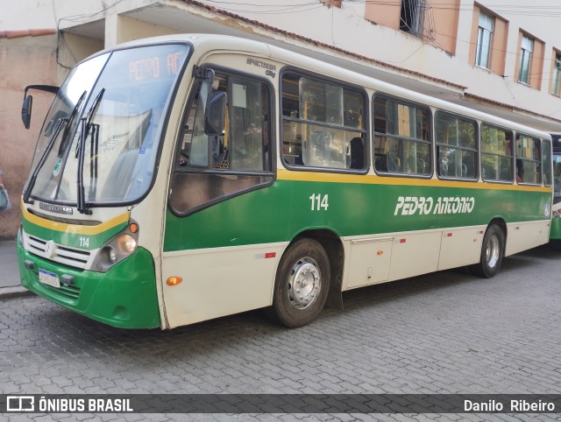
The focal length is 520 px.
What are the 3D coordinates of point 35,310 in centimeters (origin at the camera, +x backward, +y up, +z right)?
(-591, -113, -279)

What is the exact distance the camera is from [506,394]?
4.32 metres

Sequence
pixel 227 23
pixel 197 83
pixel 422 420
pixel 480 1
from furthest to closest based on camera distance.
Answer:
pixel 480 1 > pixel 227 23 > pixel 197 83 > pixel 422 420

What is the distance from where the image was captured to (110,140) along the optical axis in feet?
14.8

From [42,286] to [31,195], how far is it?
2.96 feet

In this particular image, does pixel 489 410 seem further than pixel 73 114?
No

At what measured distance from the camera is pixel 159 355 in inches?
185

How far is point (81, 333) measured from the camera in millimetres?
5141

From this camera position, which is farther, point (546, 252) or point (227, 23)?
point (546, 252)

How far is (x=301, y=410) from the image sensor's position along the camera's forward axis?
3.81 m

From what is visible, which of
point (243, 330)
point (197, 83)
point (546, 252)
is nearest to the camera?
point (197, 83)

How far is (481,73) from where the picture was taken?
1894cm

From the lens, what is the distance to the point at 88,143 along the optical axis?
4566 mm

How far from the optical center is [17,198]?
9.83 m

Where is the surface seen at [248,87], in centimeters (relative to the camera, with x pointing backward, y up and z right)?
(-499, 119, -31)

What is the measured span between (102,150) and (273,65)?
189cm

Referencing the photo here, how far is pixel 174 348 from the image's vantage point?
193 inches

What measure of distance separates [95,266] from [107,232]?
30 centimetres

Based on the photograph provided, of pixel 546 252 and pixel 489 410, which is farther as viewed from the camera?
pixel 546 252

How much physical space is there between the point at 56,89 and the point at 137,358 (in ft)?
10.4

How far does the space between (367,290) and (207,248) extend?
4.02 meters

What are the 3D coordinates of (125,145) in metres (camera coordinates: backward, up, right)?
(-4.44, 0.56, -1.32)

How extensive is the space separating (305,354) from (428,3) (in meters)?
14.2
